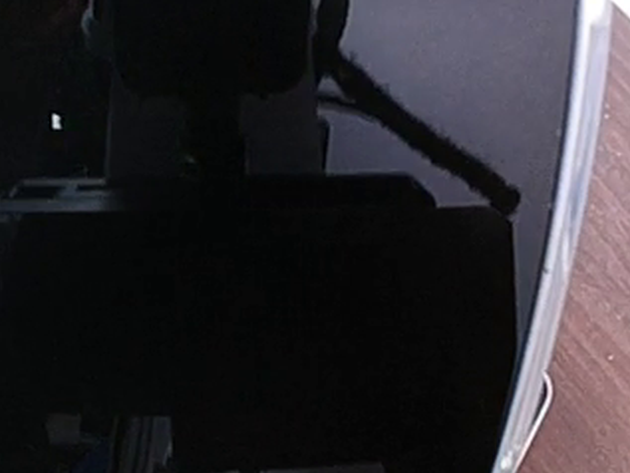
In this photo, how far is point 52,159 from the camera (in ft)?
0.205

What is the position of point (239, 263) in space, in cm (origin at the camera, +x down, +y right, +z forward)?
(0.3, -0.8, 6.9)

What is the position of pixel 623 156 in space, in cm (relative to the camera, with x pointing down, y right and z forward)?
(-5.2, 22.1, 44.7)

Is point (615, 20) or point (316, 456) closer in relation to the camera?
point (316, 456)

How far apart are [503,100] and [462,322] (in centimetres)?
2.5

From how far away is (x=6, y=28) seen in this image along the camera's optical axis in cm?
5.7

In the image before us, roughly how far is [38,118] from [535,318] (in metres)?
0.058

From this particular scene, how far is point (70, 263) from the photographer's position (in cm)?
6.6

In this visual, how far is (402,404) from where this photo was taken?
3.07 inches

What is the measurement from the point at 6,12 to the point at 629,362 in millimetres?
386

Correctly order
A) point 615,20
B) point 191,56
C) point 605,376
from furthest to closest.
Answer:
point 615,20, point 605,376, point 191,56

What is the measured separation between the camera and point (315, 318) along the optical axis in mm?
72

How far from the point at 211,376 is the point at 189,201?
2.1 cm

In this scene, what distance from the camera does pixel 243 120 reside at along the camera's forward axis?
63mm

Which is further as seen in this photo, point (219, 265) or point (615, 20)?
point (615, 20)

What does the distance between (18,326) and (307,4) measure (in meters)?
0.045

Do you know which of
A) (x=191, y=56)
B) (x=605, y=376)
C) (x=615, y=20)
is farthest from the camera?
(x=615, y=20)

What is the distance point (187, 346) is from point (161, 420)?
0.033 feet

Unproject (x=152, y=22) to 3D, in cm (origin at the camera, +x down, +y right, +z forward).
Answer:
(-2.0, -1.5, 5.9)

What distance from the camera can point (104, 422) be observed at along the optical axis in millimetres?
73

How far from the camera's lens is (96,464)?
0.245 ft

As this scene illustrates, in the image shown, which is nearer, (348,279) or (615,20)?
(348,279)

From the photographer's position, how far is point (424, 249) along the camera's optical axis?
0.071 metres
